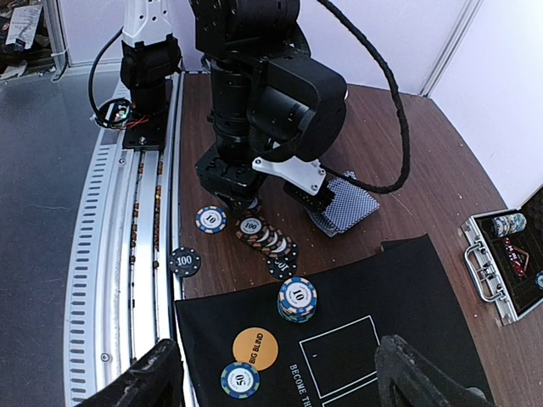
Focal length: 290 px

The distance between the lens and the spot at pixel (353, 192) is 410 mm.
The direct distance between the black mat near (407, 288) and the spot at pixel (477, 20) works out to 744 mm.
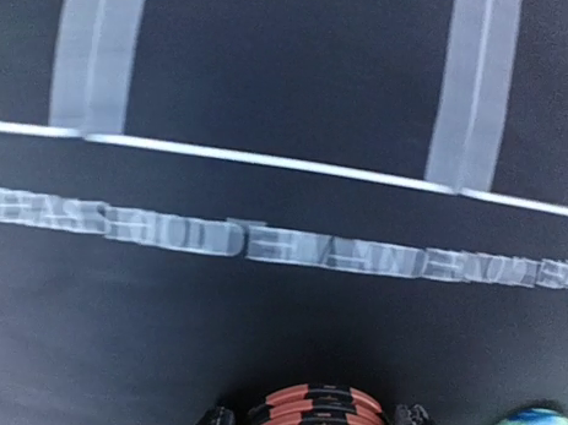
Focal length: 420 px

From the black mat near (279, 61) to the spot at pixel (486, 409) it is 105 mm.
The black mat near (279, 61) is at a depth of 73 mm.
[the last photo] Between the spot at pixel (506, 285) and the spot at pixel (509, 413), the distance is 45 mm.
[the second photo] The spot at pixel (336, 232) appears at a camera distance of 82 mm.
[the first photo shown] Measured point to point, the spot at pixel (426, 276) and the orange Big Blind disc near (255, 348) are 257 mm apart.
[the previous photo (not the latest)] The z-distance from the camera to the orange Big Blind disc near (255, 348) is 279 mm.
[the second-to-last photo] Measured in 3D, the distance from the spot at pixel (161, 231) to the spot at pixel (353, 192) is 270 mm.
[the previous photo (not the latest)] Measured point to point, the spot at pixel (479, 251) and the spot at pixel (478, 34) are 592 mm apart.
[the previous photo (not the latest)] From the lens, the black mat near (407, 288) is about 352 mm away.
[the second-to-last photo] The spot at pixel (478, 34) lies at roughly 554 mm from the camera.
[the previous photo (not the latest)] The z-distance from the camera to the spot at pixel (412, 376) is 65 mm.
